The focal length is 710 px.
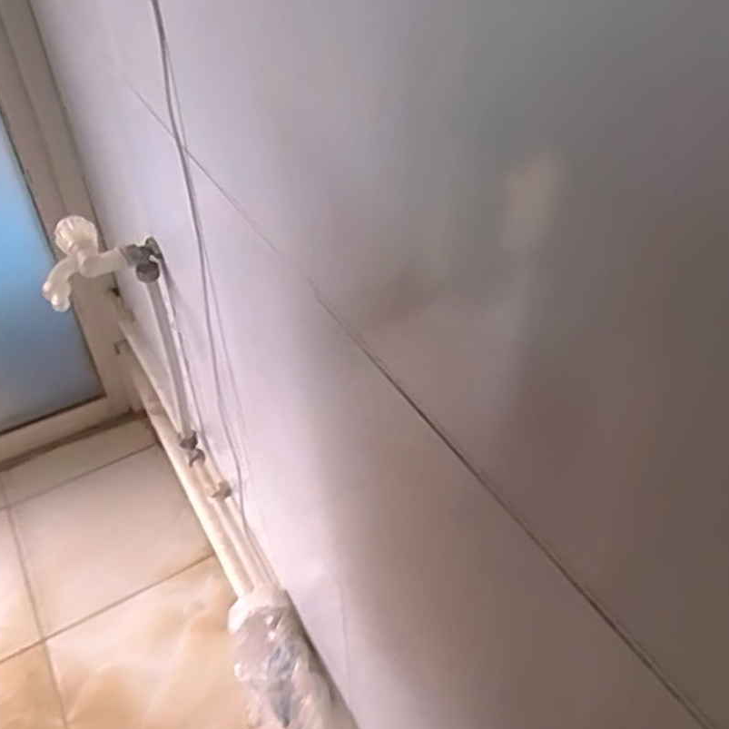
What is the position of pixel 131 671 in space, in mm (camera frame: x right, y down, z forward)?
(-369, 485, 1139)

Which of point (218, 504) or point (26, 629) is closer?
point (218, 504)

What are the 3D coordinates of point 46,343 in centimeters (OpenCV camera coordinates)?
(-60.8, -4.0, 137.2)

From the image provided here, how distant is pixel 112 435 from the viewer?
147.7 cm

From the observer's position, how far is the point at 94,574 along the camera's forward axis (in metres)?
1.263

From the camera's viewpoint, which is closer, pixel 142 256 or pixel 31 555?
pixel 142 256

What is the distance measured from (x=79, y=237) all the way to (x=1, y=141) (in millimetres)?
475

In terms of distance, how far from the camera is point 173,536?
4.210 ft

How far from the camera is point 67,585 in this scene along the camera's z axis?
49.40 inches

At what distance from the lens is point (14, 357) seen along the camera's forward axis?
4.436 feet

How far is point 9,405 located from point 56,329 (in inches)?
6.76

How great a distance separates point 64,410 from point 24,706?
1.823ft

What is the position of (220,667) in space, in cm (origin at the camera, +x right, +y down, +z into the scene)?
(-22.6, 47.4, 112.3)

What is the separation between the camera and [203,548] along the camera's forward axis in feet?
4.158

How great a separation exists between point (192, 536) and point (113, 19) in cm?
90.5

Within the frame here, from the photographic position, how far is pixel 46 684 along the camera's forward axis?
112.4 centimetres

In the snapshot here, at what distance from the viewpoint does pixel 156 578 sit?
1241mm

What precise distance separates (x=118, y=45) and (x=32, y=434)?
1.004 m

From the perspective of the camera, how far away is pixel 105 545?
1.299 m

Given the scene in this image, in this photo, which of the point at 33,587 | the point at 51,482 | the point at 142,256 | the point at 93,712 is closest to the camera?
the point at 142,256

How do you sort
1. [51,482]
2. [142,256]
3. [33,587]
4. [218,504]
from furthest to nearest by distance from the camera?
[51,482] > [33,587] > [218,504] > [142,256]

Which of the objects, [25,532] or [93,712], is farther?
[25,532]

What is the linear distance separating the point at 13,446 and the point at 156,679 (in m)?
0.563
